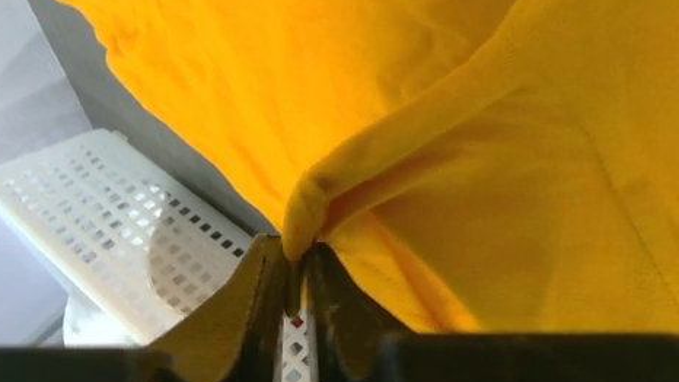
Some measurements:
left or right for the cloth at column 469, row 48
For the cloth at column 469, row 48, it's right.

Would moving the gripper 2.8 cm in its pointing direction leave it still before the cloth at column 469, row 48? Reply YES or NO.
YES

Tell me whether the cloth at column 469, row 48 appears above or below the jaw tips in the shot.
In the shot, the cloth at column 469, row 48 is above the jaw tips.

